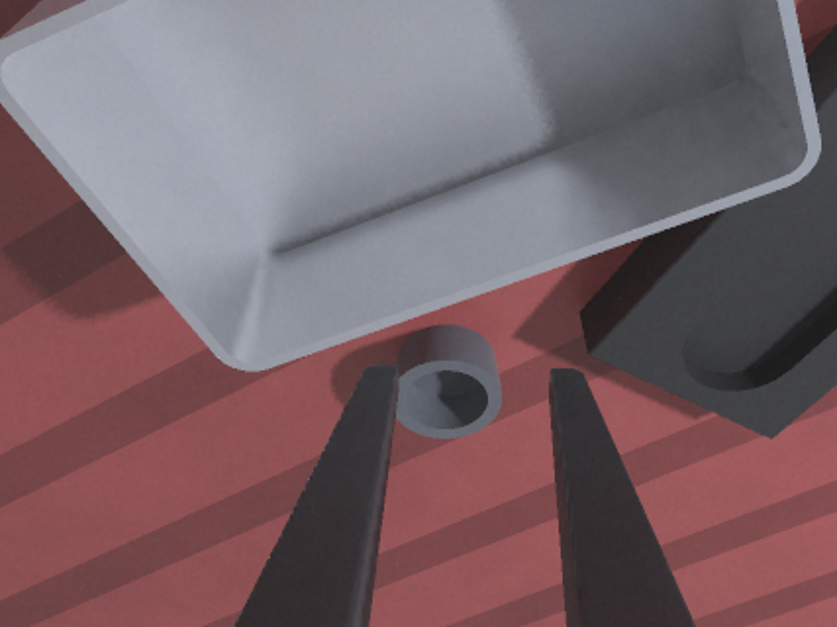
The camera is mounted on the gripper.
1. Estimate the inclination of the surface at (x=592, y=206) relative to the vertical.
0 degrees
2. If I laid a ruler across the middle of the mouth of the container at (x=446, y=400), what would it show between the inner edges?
24 mm
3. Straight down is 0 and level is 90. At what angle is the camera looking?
40 degrees
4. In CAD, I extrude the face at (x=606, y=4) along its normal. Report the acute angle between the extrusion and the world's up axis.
0 degrees
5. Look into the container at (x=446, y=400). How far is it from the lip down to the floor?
13 mm
